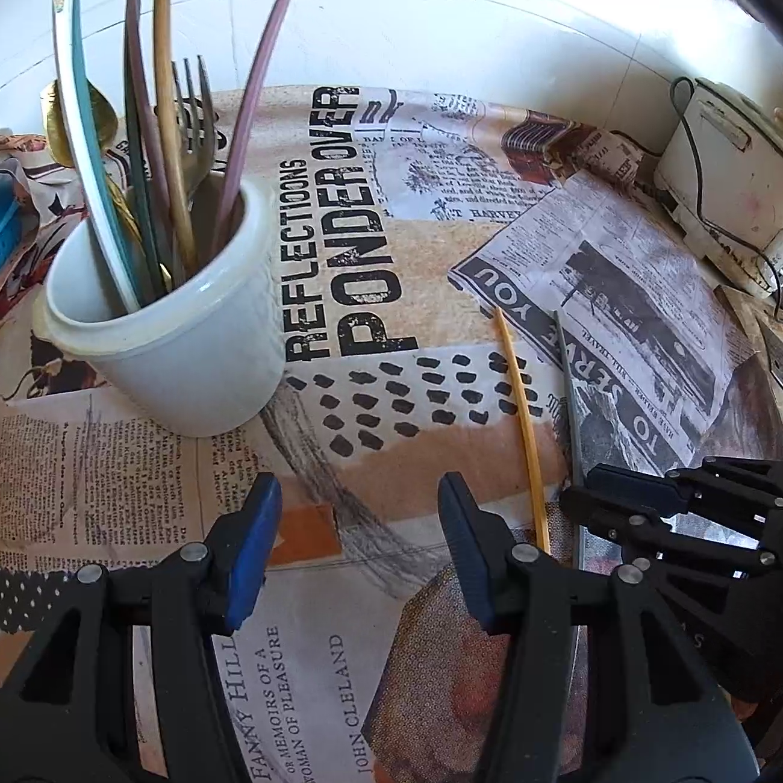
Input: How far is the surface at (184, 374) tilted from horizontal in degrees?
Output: 85
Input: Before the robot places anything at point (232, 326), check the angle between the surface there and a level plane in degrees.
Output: 85
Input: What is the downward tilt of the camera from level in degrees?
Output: 63
